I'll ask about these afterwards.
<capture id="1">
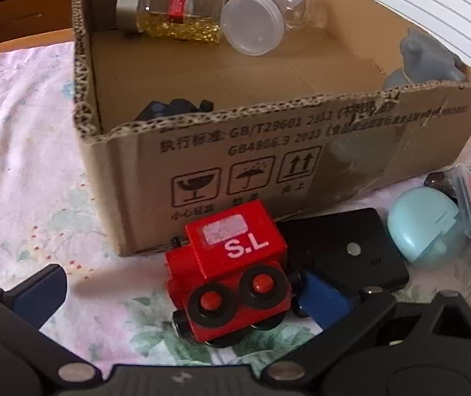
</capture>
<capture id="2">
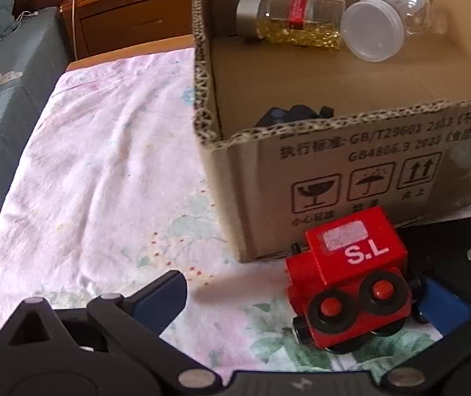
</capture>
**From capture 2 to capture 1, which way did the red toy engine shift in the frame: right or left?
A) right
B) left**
B)

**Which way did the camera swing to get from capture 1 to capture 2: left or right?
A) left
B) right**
A)

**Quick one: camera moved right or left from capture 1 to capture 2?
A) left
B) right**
A)

